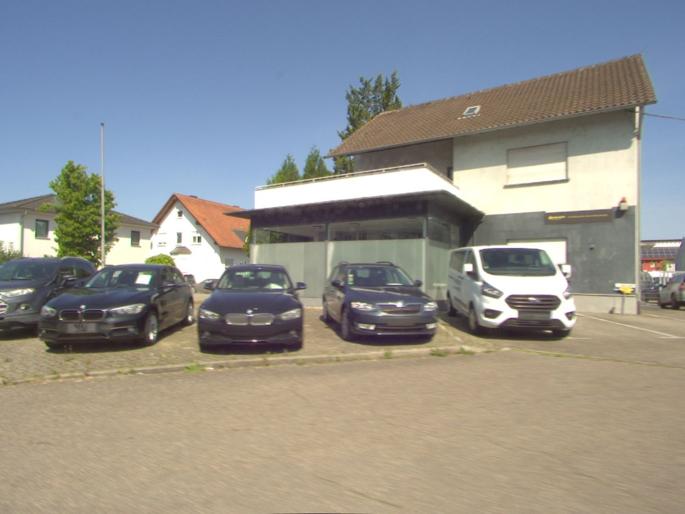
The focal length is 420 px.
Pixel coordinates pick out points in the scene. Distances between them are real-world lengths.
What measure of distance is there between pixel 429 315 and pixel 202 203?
45129 millimetres

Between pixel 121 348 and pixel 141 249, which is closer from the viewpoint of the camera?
pixel 121 348

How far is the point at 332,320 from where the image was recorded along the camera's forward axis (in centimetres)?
1044

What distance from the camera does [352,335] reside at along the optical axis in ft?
25.4

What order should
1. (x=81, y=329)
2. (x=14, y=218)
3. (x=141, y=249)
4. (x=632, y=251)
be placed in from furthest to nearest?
(x=141, y=249) → (x=14, y=218) → (x=632, y=251) → (x=81, y=329)

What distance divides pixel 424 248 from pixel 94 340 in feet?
32.0

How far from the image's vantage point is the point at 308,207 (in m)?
15.0

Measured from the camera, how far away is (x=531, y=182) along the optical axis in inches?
625

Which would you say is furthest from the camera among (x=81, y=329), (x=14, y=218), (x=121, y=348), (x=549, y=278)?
(x=14, y=218)

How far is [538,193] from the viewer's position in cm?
1563

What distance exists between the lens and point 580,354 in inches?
298

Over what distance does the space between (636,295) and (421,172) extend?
787cm

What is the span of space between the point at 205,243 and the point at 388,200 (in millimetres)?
34661

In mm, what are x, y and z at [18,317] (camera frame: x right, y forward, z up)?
(-6094, 7532, -1088)

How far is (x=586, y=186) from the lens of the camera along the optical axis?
1491 cm

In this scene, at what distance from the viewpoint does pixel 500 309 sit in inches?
340

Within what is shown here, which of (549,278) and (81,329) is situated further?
(549,278)

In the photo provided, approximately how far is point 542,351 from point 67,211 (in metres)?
16.5

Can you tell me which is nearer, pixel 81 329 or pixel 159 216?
pixel 81 329

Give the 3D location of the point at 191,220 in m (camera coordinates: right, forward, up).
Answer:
(-16.57, 45.23, 3.81)

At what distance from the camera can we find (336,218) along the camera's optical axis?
1520 cm

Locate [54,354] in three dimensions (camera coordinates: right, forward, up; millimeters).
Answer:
(-4700, 6557, -1521)

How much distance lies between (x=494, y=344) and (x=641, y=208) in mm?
9316
